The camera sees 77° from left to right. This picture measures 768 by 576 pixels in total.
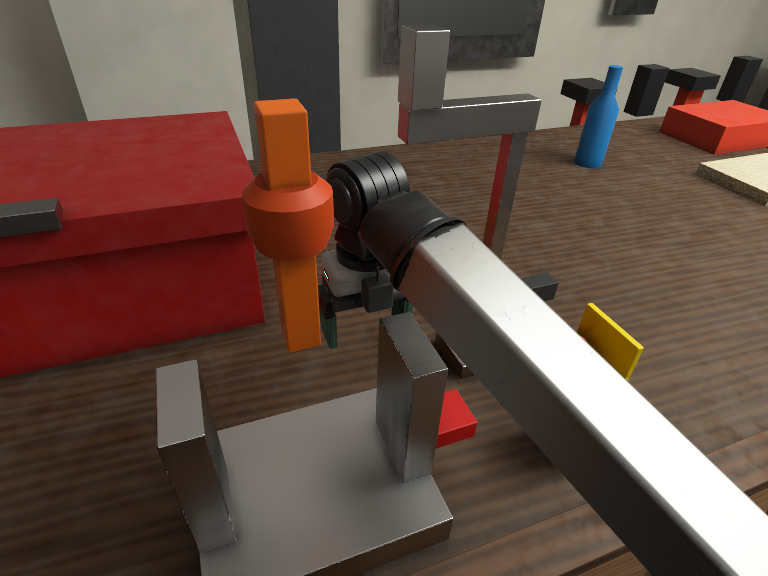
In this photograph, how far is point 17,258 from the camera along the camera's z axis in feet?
2.18

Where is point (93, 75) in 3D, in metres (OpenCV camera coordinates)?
(-1.429, -1.045, 2.374)

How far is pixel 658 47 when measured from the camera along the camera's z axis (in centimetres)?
396.5

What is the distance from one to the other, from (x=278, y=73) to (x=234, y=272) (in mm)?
2396

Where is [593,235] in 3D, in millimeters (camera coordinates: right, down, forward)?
(529, -133, 1219)

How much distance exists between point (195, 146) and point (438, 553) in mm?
775

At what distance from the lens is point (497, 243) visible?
71.3 centimetres

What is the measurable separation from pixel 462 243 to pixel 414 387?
158 mm

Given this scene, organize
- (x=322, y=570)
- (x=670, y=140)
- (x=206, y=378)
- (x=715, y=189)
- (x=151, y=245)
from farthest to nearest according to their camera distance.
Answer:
1. (x=670, y=140)
2. (x=715, y=189)
3. (x=206, y=378)
4. (x=151, y=245)
5. (x=322, y=570)

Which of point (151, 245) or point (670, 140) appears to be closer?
point (151, 245)

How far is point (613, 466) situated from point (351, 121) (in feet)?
10.90

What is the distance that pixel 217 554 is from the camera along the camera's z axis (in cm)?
52.4

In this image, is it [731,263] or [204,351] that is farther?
[731,263]

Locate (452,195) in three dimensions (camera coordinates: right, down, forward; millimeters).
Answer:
(196, -264, 1379)

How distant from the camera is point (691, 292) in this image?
40.71 inches

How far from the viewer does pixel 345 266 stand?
1.745 ft

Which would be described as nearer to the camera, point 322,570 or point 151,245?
point 322,570

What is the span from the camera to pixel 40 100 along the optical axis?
2.67 metres

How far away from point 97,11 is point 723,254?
268.8 centimetres

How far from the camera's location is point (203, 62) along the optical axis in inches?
98.95

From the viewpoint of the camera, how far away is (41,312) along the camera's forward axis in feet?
2.43

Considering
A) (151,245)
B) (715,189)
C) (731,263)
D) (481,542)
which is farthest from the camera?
(715,189)

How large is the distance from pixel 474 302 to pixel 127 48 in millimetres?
2652
